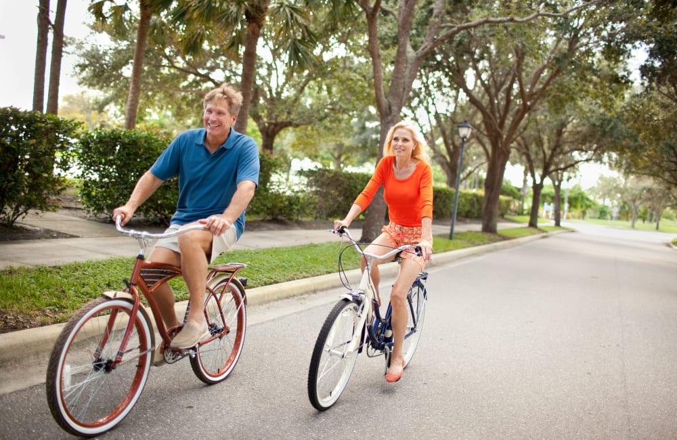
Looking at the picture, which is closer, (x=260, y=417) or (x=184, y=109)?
(x=260, y=417)

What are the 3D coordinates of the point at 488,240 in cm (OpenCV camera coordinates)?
(520, 72, 1752)

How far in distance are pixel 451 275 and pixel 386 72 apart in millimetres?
12647

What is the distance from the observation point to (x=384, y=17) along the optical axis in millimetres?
16312

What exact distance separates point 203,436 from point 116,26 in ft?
43.9

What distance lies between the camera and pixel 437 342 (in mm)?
5289

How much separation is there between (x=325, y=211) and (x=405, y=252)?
41.6 ft

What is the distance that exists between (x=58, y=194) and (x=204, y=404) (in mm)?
5459

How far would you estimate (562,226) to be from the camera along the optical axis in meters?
41.6

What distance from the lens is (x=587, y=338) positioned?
19.5 ft

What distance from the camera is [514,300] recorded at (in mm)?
7898

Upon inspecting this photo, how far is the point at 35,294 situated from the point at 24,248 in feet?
8.44

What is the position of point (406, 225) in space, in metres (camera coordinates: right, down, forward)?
(0.54, 0.05, 3.99)

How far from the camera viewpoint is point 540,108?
24422mm

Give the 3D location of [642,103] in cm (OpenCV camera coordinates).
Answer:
(1266, -487, 2108)

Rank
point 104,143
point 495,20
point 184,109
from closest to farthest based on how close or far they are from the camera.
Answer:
point 104,143
point 495,20
point 184,109

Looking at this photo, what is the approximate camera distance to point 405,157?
12.8ft

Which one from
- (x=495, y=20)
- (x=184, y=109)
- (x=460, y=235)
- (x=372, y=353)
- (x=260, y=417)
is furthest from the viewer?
(x=184, y=109)

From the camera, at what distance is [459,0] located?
14.5 m

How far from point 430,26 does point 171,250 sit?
1069 cm

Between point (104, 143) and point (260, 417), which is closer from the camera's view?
point (260, 417)

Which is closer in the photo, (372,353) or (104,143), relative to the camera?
(372,353)

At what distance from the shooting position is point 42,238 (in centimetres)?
745
